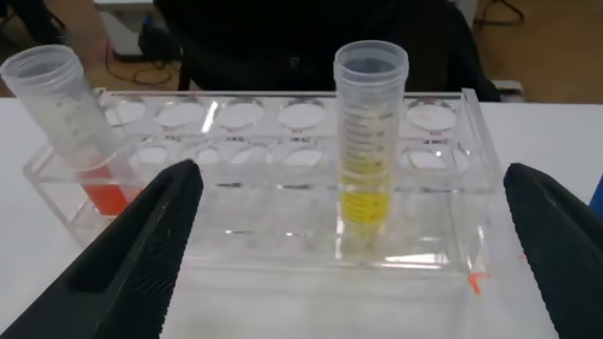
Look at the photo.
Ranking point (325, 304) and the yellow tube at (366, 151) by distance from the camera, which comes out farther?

Between point (325, 304) and the yellow tube at (366, 151), the more distant from the lens is point (325, 304).

